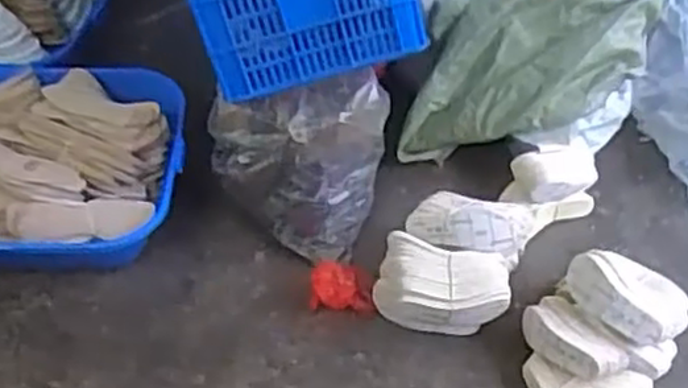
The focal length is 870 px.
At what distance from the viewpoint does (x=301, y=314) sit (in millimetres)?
1789

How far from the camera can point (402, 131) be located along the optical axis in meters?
2.05

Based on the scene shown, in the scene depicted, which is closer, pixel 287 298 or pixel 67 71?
pixel 287 298

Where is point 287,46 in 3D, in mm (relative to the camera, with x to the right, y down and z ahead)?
(-100, -271, 1692)

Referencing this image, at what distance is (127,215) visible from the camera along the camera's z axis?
174.9cm

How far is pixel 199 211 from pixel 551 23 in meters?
0.90

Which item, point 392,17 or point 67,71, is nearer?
point 392,17

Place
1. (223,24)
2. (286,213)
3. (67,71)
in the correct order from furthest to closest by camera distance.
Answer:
(67,71) → (286,213) → (223,24)

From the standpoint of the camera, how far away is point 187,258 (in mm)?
1905

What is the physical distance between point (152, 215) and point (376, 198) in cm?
52.6

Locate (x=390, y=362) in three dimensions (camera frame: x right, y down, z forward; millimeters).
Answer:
(92, 329, 1674)

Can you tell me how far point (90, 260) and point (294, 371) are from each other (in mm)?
494

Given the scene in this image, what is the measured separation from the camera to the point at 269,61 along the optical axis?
168.7cm

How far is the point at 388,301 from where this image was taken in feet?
5.64

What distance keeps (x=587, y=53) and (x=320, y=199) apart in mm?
653

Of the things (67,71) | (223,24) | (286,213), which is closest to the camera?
(223,24)

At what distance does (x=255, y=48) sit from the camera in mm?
1686

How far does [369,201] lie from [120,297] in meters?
0.56

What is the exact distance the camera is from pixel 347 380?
1.66 m

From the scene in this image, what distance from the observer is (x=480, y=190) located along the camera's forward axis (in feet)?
6.51

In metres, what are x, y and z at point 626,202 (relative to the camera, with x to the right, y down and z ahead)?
(0.659, 0.020, 1.975)

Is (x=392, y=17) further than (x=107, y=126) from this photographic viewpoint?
No

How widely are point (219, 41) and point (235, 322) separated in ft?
1.81
